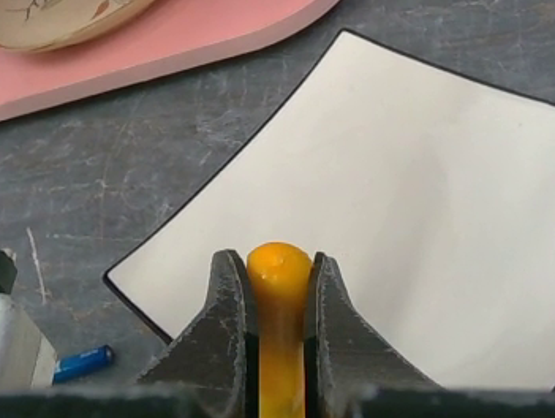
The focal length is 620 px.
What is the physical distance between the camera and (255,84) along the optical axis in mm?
425

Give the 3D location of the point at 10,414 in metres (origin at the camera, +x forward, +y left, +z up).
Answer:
(0.035, 0.015, -0.011)

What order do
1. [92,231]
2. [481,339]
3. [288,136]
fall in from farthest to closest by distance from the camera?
1. [92,231]
2. [288,136]
3. [481,339]

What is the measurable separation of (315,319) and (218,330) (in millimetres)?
18

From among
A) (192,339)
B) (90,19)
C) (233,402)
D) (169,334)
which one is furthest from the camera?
(90,19)

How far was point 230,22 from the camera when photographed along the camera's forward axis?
1.402 ft

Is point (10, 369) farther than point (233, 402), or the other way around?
point (10, 369)

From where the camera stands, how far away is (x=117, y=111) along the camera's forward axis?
1.499 feet

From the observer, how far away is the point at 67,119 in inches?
18.61

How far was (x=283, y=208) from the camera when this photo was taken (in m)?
0.336

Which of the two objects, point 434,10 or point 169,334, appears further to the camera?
point 434,10

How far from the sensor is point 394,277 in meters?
0.292

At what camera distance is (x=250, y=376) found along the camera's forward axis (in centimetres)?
10.0

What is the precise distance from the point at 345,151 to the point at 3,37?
30.0 centimetres

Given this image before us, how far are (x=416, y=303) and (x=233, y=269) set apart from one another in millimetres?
163

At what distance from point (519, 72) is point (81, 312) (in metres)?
0.287

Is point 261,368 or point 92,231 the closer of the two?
point 261,368

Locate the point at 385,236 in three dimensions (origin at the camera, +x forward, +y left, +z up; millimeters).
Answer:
(306, -53, -14)

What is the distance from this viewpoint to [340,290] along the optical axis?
0.130m

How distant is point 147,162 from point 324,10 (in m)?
0.159

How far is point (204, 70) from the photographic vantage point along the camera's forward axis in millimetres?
452

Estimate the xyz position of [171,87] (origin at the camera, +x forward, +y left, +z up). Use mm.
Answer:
(453, 77, 89)

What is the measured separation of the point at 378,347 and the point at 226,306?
33mm
